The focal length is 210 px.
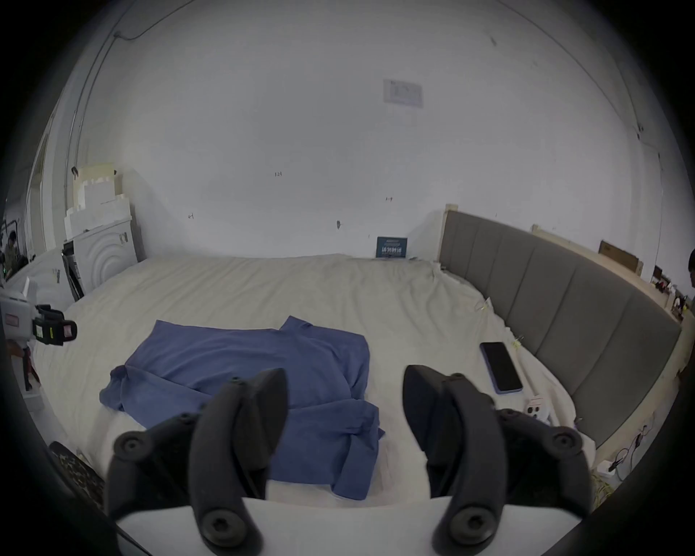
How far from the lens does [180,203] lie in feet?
3.314

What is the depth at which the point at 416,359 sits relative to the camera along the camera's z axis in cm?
43.6

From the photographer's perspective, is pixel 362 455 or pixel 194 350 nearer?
pixel 362 455

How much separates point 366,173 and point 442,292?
0.721 metres

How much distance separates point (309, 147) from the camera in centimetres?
93.7

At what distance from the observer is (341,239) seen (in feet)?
3.756

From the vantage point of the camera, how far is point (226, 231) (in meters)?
1.105

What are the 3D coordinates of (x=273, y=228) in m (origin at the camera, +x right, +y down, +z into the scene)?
(-0.430, -0.285, 1.110)

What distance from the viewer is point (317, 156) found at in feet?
3.147

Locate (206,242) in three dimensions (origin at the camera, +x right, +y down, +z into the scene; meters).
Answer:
(-0.919, -0.236, 1.124)

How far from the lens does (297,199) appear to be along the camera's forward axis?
1.051 m

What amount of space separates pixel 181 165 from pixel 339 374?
4.925 ft

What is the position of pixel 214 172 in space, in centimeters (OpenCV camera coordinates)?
(-79.8, -63.4, 95.4)

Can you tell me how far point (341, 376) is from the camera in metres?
0.377

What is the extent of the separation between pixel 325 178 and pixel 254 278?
634mm

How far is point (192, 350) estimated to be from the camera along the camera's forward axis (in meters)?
0.400

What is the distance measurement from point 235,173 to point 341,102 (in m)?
0.717

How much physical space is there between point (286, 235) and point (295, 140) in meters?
0.538

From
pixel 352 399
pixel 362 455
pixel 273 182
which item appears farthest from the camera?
pixel 273 182

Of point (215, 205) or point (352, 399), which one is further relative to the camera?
point (215, 205)

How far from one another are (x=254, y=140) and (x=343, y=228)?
727mm

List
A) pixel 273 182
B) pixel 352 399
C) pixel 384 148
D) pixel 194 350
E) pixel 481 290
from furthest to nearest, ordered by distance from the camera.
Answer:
pixel 273 182 > pixel 384 148 > pixel 481 290 > pixel 194 350 > pixel 352 399

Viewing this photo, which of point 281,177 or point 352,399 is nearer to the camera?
point 352,399
